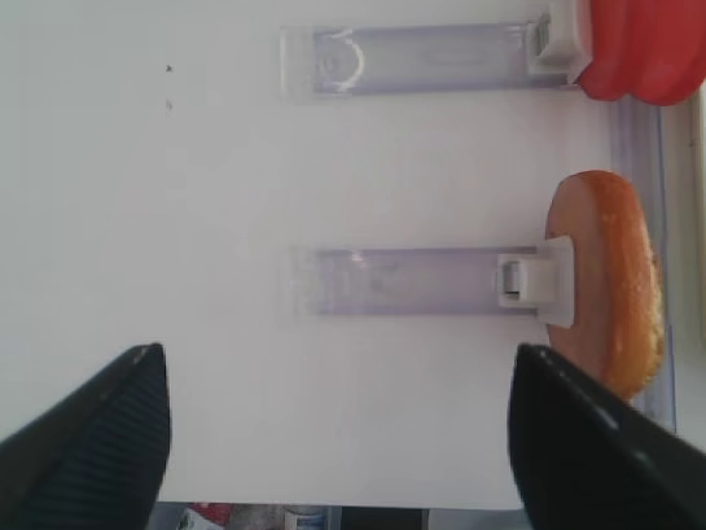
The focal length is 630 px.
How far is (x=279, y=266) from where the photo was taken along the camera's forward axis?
0.33 m

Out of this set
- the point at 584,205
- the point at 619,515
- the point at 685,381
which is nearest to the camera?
the point at 619,515

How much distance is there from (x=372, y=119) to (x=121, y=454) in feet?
0.84

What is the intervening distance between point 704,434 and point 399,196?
185mm

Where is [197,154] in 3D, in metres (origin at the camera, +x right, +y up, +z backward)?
(-0.082, 0.058, -0.329)

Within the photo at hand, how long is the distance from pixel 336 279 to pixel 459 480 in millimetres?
115

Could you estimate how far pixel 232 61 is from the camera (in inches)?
12.97

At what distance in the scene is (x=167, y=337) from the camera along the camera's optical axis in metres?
0.33

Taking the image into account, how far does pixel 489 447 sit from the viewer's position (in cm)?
32.3

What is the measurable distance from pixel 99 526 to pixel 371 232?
0.24 m

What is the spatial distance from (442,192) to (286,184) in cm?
8.0

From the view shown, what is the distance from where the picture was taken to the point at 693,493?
7.3 centimetres

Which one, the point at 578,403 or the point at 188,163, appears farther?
the point at 188,163

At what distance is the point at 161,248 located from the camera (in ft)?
1.08

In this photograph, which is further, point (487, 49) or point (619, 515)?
point (487, 49)

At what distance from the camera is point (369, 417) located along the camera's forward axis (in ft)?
1.07

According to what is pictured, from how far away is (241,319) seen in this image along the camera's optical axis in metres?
0.33

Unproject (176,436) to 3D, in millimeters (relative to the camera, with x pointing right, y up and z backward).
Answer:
(-90, -87, -328)

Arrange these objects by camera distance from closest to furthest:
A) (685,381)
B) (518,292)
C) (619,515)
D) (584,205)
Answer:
(619,515), (584,205), (518,292), (685,381)

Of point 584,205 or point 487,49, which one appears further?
point 487,49

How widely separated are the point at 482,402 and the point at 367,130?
0.15m

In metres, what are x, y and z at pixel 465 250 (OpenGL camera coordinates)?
(0.057, 0.007, -0.322)

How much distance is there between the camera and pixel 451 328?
32.3 cm
